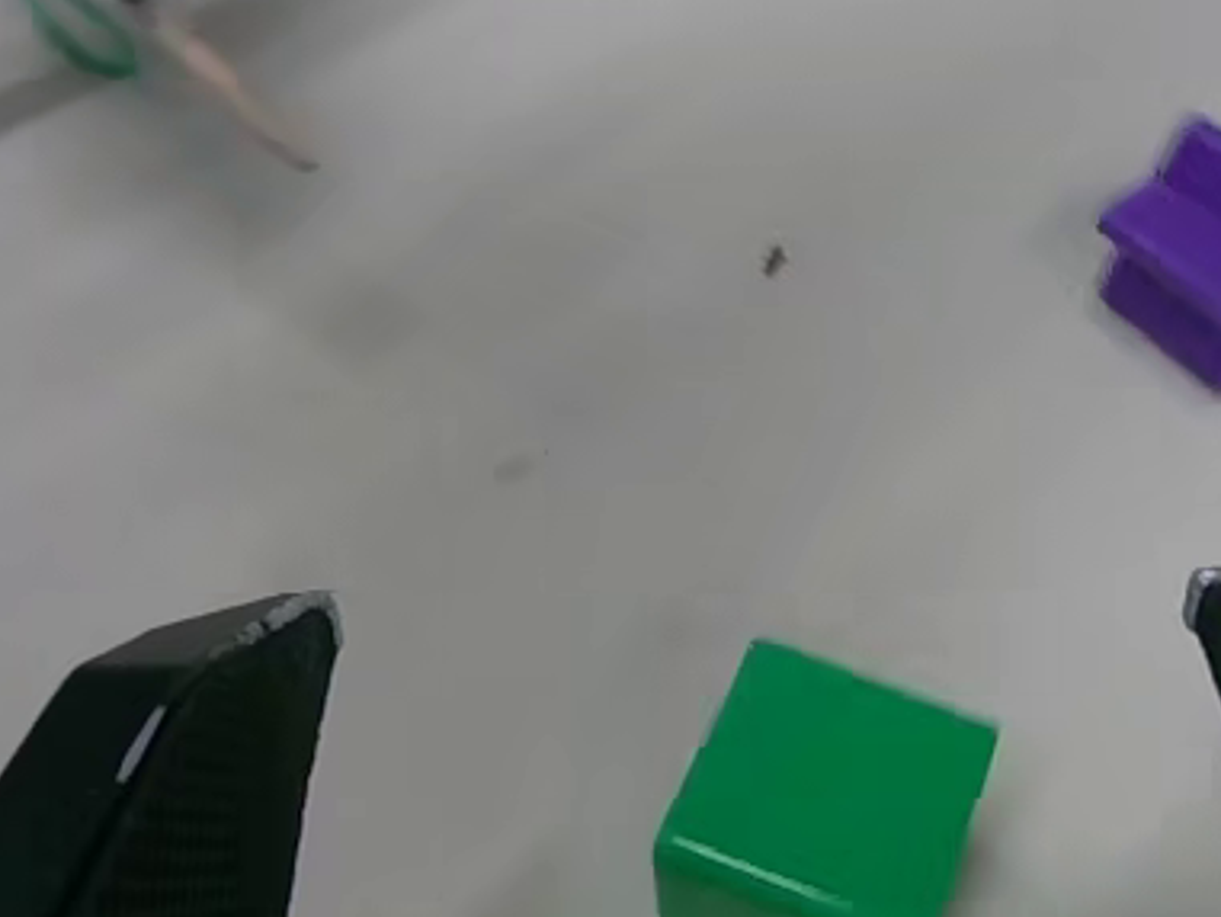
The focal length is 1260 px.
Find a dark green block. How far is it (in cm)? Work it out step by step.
Location: (815, 832)
Opposite edges: (685, 783), (954, 885)
Span in pixels = sqrt((954 - 685)^2 + (885 - 783)^2) = 288 px
Real span ≈ 2.9 cm
Depth = focal length * real span / span in pixels = 1260 * 2.9 / 288 = 12.7 cm
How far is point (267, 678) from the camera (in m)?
0.087
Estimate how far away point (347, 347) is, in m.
0.214
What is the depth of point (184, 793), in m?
0.072
